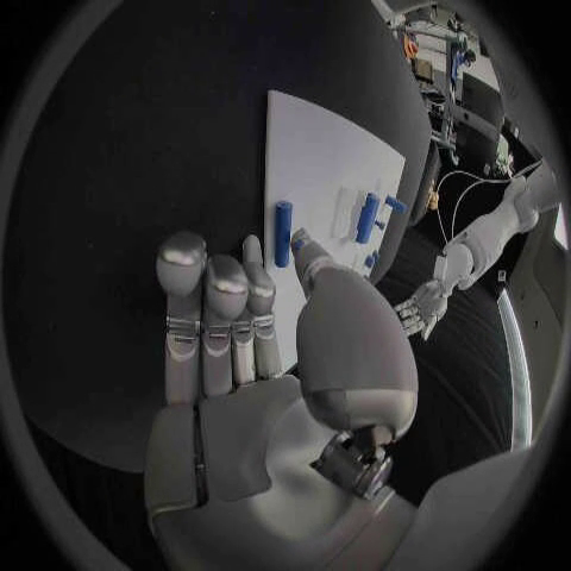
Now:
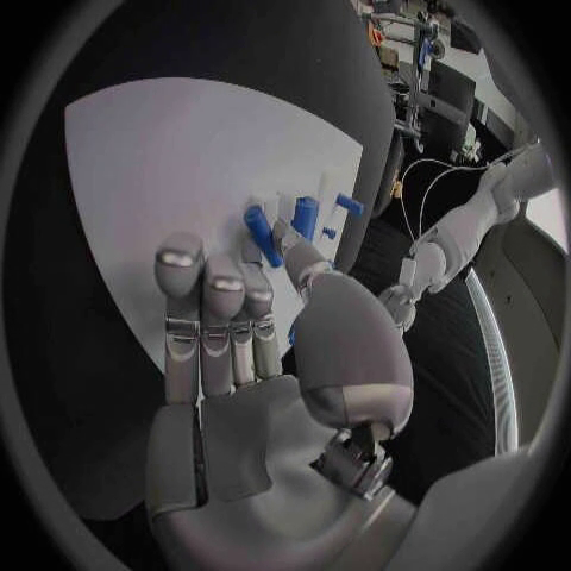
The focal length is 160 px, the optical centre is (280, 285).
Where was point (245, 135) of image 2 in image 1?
[344, 145]
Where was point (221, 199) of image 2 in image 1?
[329, 181]
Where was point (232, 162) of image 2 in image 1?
[337, 160]
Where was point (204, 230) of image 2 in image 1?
[318, 197]
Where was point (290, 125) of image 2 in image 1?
[364, 142]
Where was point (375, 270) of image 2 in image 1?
[407, 279]
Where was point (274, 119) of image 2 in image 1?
[357, 137]
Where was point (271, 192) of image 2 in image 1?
[351, 184]
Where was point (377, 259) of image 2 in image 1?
[410, 269]
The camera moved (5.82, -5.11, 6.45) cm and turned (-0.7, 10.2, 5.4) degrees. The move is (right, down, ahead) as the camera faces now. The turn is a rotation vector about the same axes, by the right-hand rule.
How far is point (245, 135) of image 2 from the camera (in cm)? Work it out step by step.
Same point in image 1: (344, 145)
Lens distortion: too large to triangulate
Depth ≈ 9.2 cm
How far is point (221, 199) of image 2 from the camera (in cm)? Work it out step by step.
Same point in image 1: (329, 181)
Lens distortion: too large to triangulate
Depth ≈ 10.3 cm
